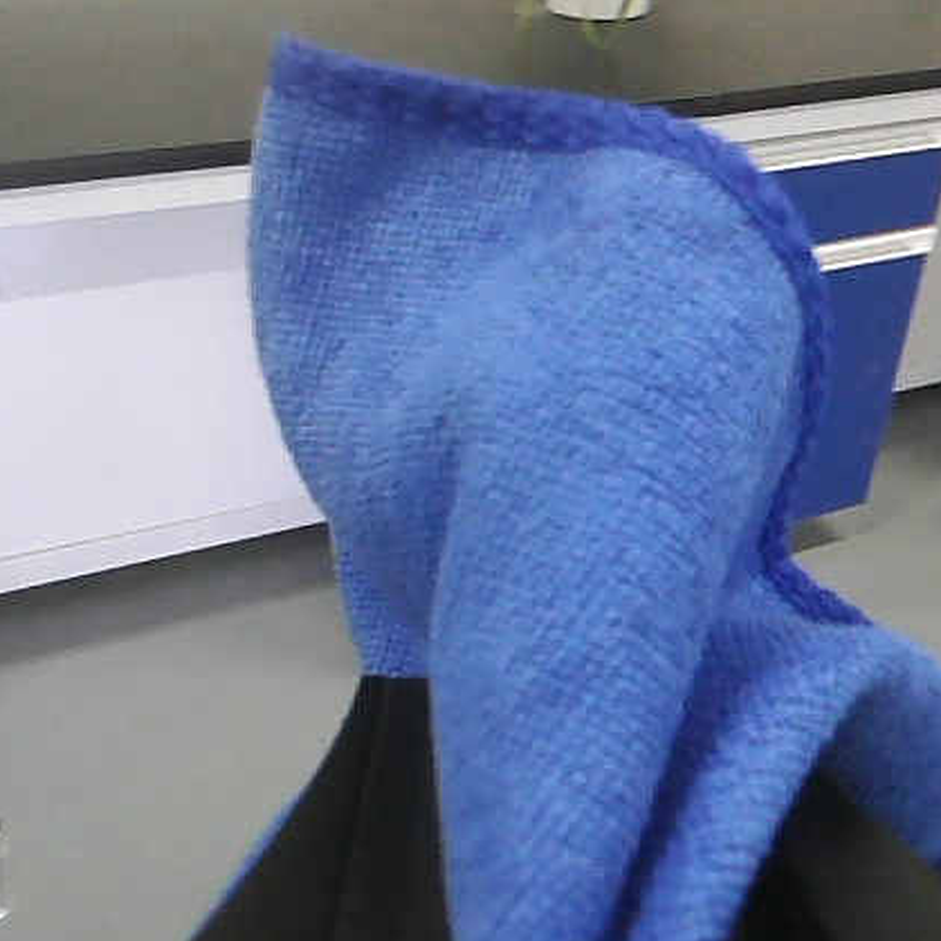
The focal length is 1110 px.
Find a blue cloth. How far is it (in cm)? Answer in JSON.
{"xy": [573, 544], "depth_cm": 8.9}
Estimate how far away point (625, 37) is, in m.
1.391
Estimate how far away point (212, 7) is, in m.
1.441
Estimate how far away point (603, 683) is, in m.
0.086
